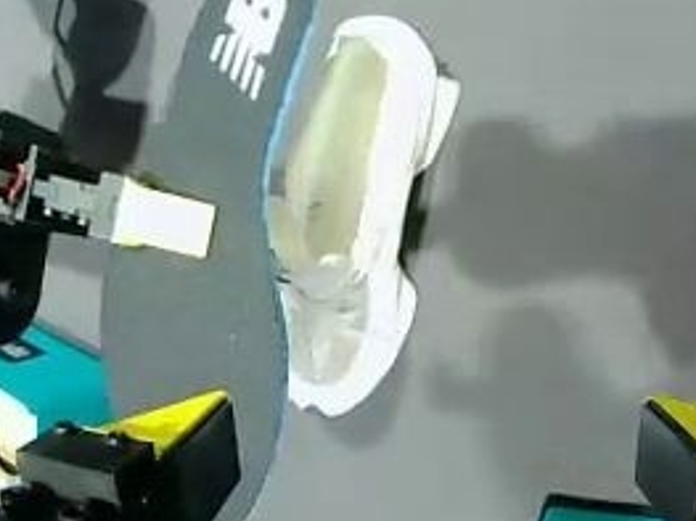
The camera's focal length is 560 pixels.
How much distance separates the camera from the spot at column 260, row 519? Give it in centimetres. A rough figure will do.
roughly 49 cm
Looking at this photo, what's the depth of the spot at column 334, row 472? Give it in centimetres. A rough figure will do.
roughly 47 cm
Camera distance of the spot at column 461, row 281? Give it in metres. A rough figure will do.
roughly 0.43 m
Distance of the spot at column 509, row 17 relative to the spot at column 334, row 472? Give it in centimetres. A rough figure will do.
roughly 41 cm
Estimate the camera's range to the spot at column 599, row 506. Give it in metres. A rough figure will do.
roughly 0.41 m
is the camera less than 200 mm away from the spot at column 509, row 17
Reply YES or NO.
NO
